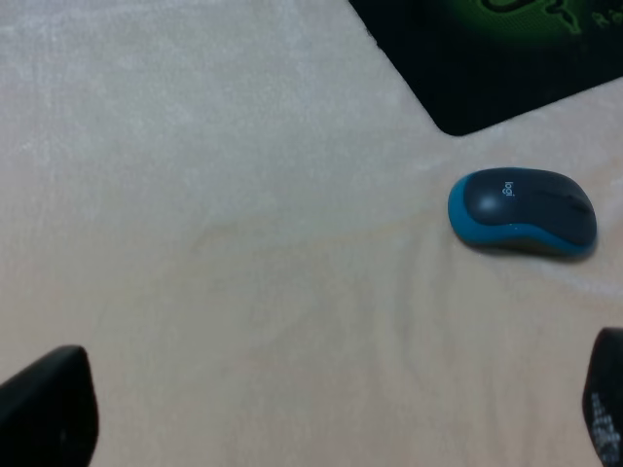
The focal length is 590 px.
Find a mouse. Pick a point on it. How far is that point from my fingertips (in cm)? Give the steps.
Where the fingertips would meet: at (332, 381), depth ≈ 12.4 cm
Mouse: at (535, 211), depth ≈ 37.3 cm
Ahead = object depth - fingertip depth = 37.3 - 12.4 = 24.9 cm
Right of the fingertips ≈ 13.4 cm
Down from the fingertips ≈ -4.6 cm
Distance = √(ahead² + right² + down²) = √(24.9² + 13.4² + (-4.6)²) = 28.6 cm
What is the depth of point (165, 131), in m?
0.435
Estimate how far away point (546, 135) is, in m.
0.446
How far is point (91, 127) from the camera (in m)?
0.435
